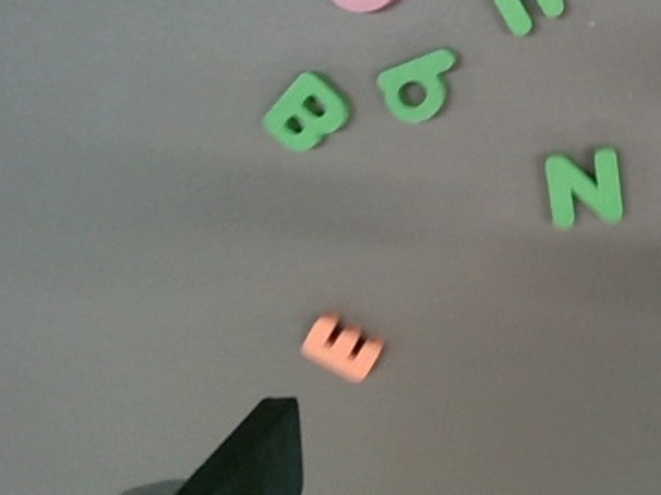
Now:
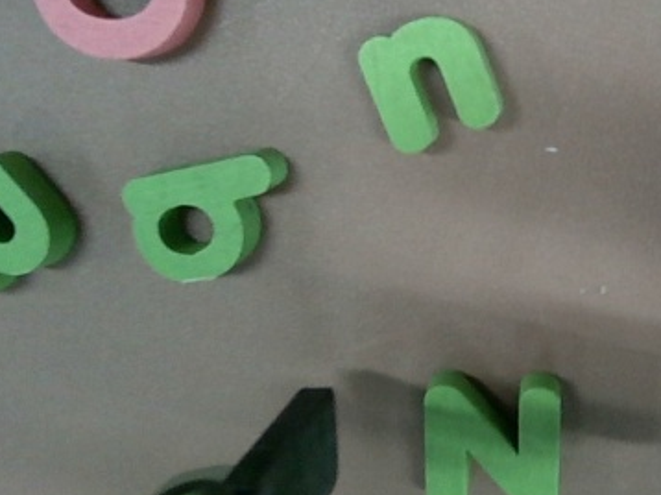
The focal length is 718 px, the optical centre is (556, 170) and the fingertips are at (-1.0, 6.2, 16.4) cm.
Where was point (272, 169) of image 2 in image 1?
[452, 55]
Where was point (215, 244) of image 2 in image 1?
[427, 99]
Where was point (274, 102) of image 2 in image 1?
[445, 21]
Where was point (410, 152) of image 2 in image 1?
[521, 35]
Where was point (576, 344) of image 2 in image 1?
[620, 126]
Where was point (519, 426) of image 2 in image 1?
[596, 171]
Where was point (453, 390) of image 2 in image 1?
[558, 159]
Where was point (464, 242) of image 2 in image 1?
[552, 82]
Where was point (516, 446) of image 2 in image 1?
[596, 182]
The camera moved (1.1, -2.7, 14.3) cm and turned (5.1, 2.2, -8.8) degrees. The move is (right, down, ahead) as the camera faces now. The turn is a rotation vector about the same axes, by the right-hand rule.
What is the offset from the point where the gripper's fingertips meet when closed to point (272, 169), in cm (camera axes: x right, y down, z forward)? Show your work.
In image 1: (452, 55)
Lens distortion: small
Without the rotation = (452, 55) rotated by (-5.1, -2.2, 8.8) degrees = (439, 103)
Shift in x = 439 - 272 = 167 px
Pixels from centre = 439 - 556 = -117 px
Depth = (focal length * move right - pixels from centre * move ahead) / shift = (718 * 1.1 - (-117) * 14.3) / 167 = (789.8 - (-1673.1)) / 167 = 2462.9 / 167 = 14.7 cm
Right of the camera = (x - centre x) * depth / focal length = (272 - 556) * 14.7 / 718 = -5.8 cm
Down from the camera = (y - centre y) * depth / focal length = (169 - 170) * 14.7 / 718 = 0.0 cm
Offset = (right, down, depth) - fingertips = (-5.8, 0.0, 14.7) - (-1.0, 6.2, 16.4) = (-4.8, -6.2, -1.7) cm
Is that point where the fingertips would close? no
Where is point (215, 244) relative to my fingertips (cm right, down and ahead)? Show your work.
In image 1: (427, 99)
Lens distortion: small
Without the rotation = (427, 99) rotated by (-5.1, -2.2, 8.8) degrees = (407, 142)
Shift in x = 407 - 215 = 192 px
Pixels from centre = 407 - 556 = -149 px
Depth = (focal length * move right - pixels from centre * move ahead) / shift = (718 * 1.1 - (-149) * 14.3) / 192 = (789.8 - (-2130.7)) / 192 = 2920.5 / 192 = 15.2 cm
Right of the camera = (x - centre x) * depth / focal length = (215 - 556) * 15.2 / 718 = -7.2 cm
Down from the camera = (y - centre y) * depth / focal length = (244 - 170) * 15.2 / 718 = 1.6 cm
Offset = (right, down, depth) - fingertips = (-7.2, 1.6, 15.2) - (-1.0, 6.2, 16.4) = (-6.2, -4.6, -1.2) cm
Is that point where the fingertips would close? no
